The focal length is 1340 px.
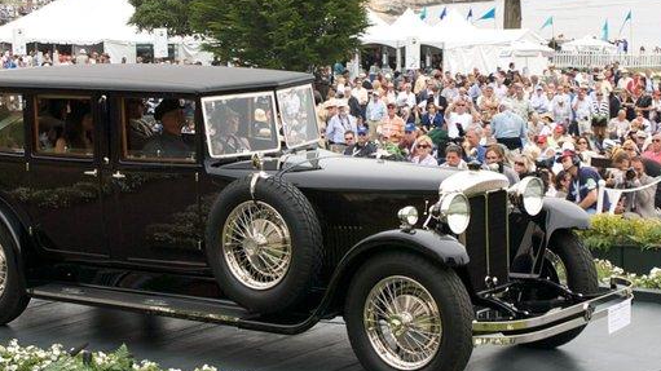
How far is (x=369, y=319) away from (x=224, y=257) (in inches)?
44.7

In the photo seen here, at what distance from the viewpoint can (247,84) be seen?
31.2 feet

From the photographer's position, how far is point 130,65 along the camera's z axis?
1040cm

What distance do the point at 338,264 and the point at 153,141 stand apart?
1.75 metres

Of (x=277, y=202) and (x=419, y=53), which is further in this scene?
(x=419, y=53)

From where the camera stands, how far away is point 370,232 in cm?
886

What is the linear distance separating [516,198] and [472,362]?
1170 mm

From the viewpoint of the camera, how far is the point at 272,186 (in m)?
8.69

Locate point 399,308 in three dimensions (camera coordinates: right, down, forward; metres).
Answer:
(0.43, 0.77, 8.42)

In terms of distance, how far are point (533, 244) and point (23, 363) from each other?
140 inches

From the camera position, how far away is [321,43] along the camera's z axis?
1501 inches

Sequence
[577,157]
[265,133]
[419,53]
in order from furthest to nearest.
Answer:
[419,53], [577,157], [265,133]

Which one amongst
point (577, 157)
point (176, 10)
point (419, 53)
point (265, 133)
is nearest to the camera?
point (265, 133)

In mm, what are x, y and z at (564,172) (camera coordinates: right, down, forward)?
(2632, -146, 15107)

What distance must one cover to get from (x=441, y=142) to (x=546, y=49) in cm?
2139

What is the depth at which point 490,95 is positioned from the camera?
2546 centimetres

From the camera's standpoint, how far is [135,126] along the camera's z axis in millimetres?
9631

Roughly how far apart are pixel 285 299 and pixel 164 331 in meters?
1.79

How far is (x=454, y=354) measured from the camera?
8109 mm

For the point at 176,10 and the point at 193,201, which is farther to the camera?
the point at 176,10

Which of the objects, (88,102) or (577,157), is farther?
(577,157)

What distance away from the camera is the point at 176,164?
945cm

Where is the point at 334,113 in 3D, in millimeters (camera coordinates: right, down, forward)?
(63, -1182, 21838)
